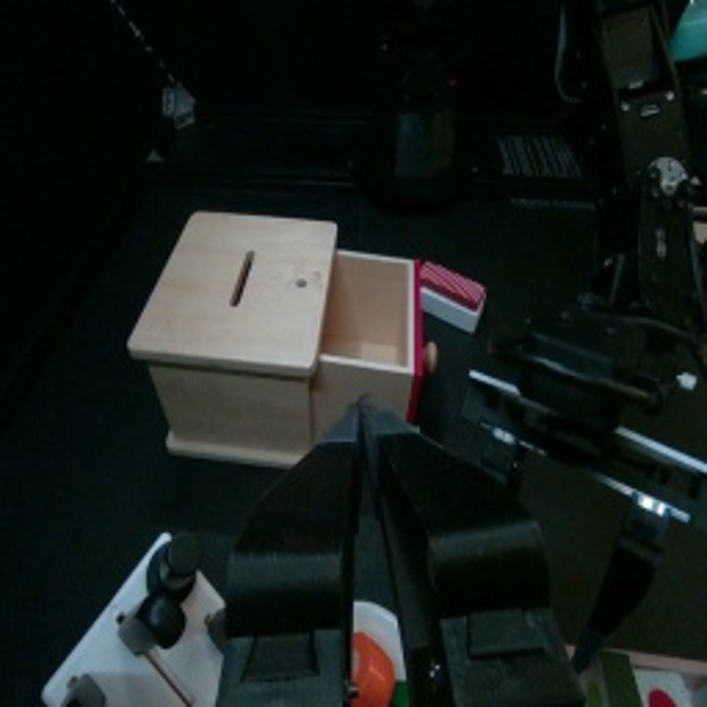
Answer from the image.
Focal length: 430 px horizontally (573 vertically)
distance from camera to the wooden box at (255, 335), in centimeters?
Approx. 34.2 centimeters.
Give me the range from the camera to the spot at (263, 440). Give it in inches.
Approx. 15.6 inches.
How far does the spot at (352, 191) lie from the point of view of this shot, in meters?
Approx. 0.655 meters.
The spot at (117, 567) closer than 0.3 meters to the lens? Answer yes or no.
No.
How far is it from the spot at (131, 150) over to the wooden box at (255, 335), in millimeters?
Approx. 465 millimeters.
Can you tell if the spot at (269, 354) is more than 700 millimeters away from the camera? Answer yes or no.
No.
